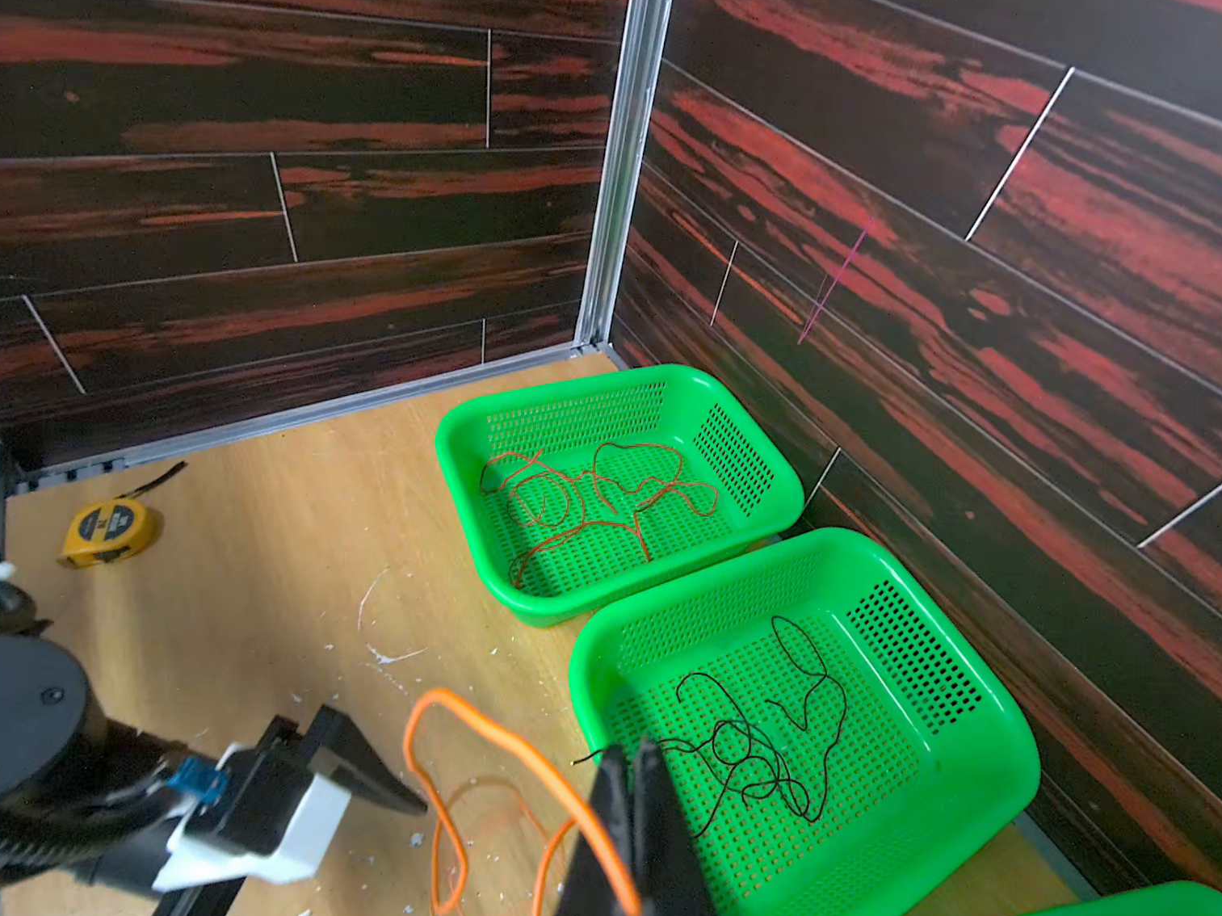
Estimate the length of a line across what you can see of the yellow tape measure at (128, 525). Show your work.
Actual size ≈ 5.8 cm
Opposite edges: (115, 498), (141, 551)
Size in pixels = √((141 - 115)² + (551 - 498)²) = 59 px
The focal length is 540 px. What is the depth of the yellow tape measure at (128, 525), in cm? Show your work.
Depth = focal length × actual size / size in pixels = 540 × 5.8 / 59 = 53.1 cm
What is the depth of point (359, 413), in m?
0.694
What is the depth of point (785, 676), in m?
0.563
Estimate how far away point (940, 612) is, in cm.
54.1
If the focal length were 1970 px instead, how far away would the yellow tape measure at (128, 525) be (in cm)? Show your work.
Depth = focal length × actual size / size in pixels = 1970 × 5.8 / 59 = 193.7 cm
